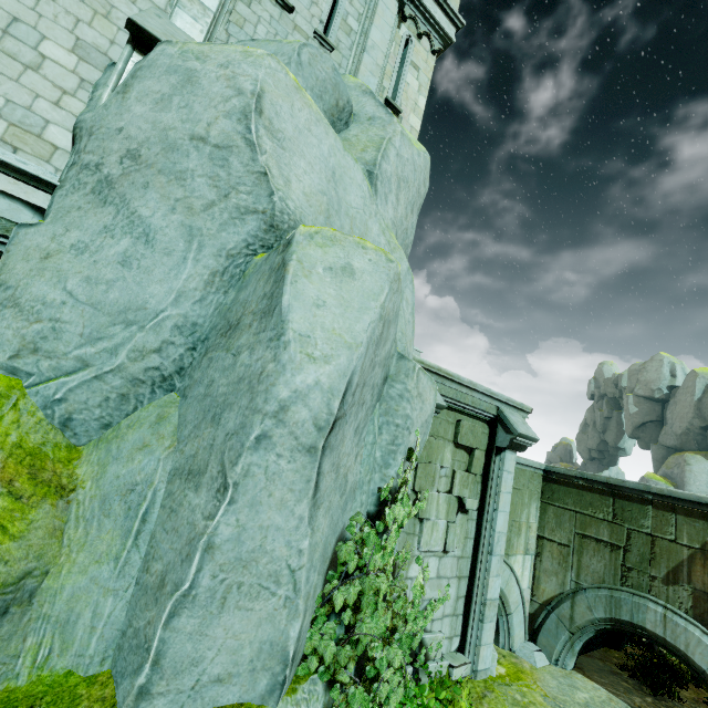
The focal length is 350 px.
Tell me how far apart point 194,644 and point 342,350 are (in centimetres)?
246

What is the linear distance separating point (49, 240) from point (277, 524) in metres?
3.78

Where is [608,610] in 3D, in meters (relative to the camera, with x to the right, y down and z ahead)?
(6.06, 6.08, 8.41)

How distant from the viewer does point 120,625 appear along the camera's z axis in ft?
9.37

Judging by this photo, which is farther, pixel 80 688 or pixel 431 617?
pixel 431 617

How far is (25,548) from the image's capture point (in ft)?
8.84

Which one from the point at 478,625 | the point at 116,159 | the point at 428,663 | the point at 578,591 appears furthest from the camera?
the point at 578,591

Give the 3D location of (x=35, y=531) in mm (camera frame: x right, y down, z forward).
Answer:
(-2515, 1404, 2799)

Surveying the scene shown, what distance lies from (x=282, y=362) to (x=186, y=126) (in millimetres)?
3014

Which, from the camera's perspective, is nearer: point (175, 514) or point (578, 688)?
point (175, 514)

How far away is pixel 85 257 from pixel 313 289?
2.51m

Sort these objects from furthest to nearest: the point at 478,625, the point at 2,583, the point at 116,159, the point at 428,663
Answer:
the point at 478,625
the point at 428,663
the point at 116,159
the point at 2,583

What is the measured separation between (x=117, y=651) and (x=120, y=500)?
1.12m

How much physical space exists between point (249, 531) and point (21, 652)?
187 centimetres

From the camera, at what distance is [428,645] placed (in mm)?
7074

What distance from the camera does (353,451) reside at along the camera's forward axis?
3.65 m

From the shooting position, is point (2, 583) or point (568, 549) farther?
point (568, 549)

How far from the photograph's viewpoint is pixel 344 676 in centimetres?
324

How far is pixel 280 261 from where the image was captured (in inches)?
133

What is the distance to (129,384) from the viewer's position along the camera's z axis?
3.55m

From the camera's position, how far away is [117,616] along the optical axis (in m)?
2.86

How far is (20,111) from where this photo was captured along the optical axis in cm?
416

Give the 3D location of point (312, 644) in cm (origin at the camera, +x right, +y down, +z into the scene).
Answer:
(-37, 256, 312)
